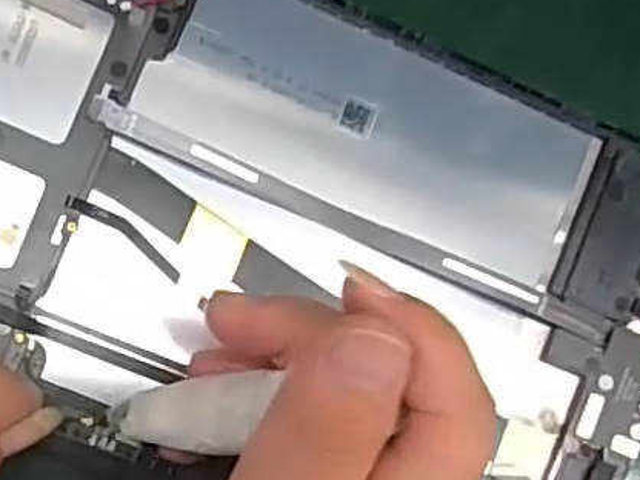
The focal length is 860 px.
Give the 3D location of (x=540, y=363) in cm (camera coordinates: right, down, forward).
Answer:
(6.5, 3.8, 27.5)

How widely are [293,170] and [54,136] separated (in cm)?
7.0

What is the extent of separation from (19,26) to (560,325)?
18.2cm

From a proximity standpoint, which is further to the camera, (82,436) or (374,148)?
(374,148)

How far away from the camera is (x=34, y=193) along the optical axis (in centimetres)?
23.8

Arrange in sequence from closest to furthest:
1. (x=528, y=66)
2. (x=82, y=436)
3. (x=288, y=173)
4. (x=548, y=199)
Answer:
(x=82, y=436), (x=288, y=173), (x=548, y=199), (x=528, y=66)

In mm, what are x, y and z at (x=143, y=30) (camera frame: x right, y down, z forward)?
(-52, -60, 254)

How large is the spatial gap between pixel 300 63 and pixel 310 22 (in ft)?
0.042

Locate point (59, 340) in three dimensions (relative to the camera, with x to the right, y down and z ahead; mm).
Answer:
(-73, 28, 234)

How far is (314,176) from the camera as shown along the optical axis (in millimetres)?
262

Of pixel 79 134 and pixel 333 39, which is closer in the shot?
pixel 79 134

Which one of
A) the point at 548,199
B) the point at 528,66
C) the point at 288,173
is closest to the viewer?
the point at 288,173

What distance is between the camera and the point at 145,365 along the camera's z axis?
0.790ft

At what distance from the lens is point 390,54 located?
275 millimetres

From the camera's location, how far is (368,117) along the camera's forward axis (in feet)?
0.886

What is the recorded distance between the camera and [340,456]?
172mm

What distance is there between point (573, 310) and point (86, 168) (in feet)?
0.492

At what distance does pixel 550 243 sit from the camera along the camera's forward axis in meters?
0.283

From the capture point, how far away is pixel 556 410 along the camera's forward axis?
0.895 feet

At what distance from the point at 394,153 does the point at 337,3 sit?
4.7cm

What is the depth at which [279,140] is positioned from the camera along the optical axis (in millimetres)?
261

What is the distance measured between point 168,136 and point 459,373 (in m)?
0.112

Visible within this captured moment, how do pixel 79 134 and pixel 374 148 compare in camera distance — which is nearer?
pixel 79 134
